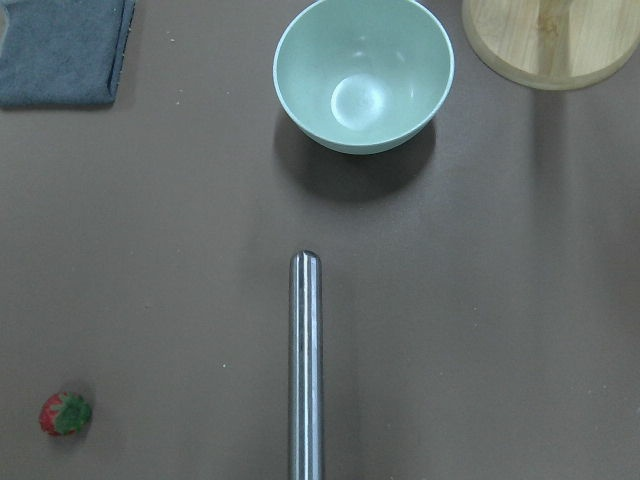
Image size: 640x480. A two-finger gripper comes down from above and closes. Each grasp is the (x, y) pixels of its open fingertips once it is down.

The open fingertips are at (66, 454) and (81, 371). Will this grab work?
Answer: Yes

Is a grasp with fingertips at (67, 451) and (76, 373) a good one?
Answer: Yes

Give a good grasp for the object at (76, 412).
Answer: [[70, 377], [73, 448]]

